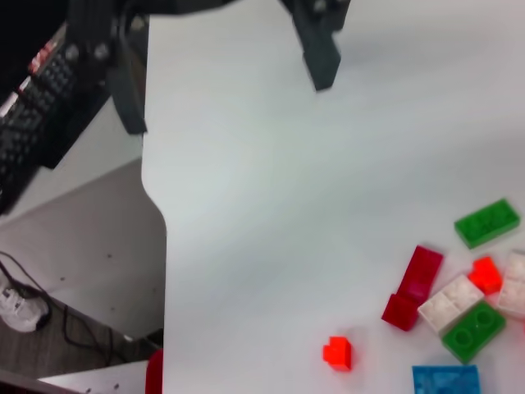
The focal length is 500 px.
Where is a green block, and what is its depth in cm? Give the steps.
Position in the image: (495, 219)
Edges: (480, 209), (494, 237)
Size in the image = √((494 − 480)² + (237 − 209)²) = 31 px
Actual size ≈ 1.7 cm
Depth = focal length × actual size / size in the image = 500 × 1.7 / 31 = 27.4 cm
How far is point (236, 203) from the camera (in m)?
0.358
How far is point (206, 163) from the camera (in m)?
0.388
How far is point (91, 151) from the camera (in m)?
0.729
